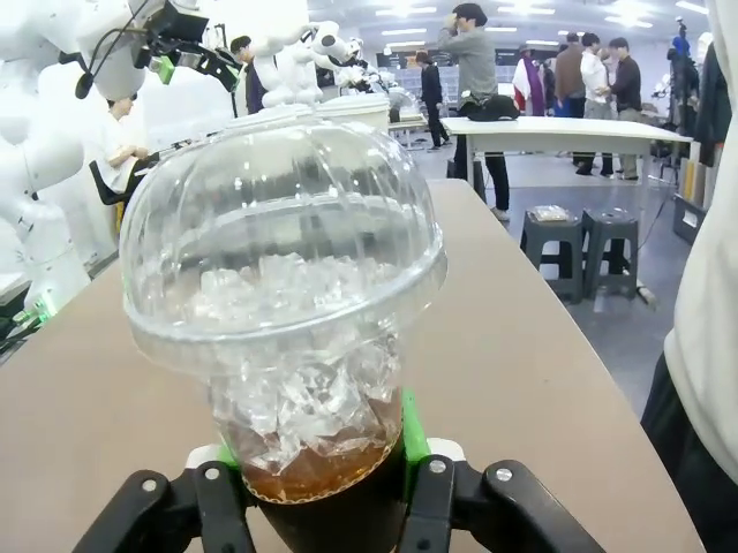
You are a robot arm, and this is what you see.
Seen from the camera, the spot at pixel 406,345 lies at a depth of 31.2 cm.
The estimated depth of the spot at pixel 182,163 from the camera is 8.7 cm.
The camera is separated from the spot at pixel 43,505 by 18.1 cm.
